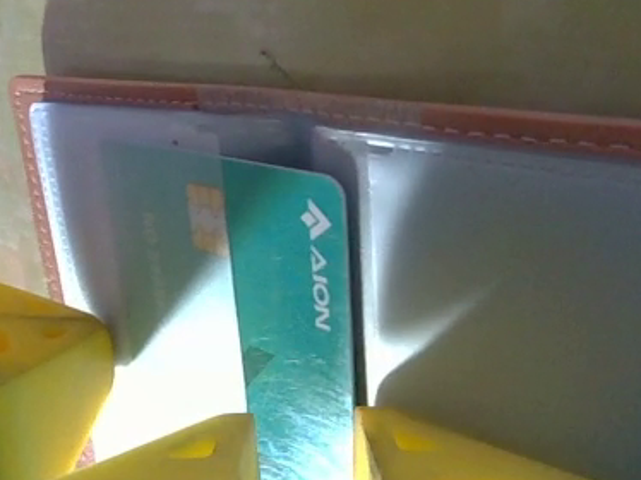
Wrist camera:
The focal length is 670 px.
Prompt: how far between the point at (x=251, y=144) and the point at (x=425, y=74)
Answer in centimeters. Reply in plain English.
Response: A straight line from the point at (x=251, y=144) to the point at (x=425, y=74) would be 2.8 cm long.

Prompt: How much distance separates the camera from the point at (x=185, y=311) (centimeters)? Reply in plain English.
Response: The point at (x=185, y=311) lies at roughly 11.8 cm from the camera.

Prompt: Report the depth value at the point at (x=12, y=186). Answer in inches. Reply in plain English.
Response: The point at (x=12, y=186) appears at a camera distance of 6.6 in.

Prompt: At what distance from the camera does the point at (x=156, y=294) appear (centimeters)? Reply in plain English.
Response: The estimated depth of the point at (x=156, y=294) from the camera is 12.2 cm.

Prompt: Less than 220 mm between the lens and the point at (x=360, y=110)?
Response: yes

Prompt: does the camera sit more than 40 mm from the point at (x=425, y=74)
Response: yes

